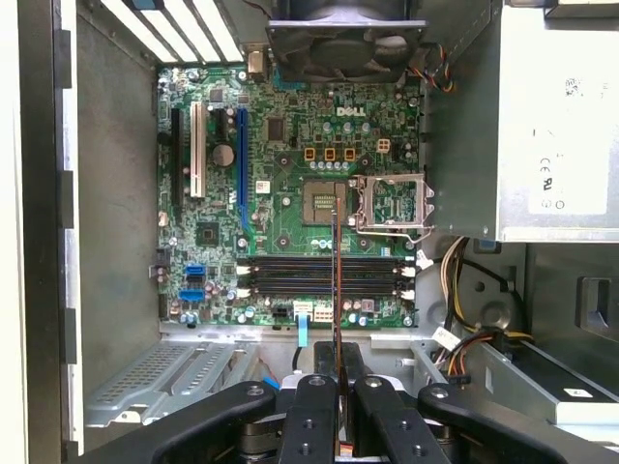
From the viewpoint of this photo, the surface at (x=317, y=273) is 35.6 cm away.
In the real scene, the surface at (x=14, y=161) and the surface at (x=294, y=189) are separated by 20.9 cm, point to point.
The Euclidean distance from the surface at (x=108, y=22) to the surface at (x=39, y=267) measures 18.3 cm.
The depth of the surface at (x=14, y=161) is 21.6 cm.
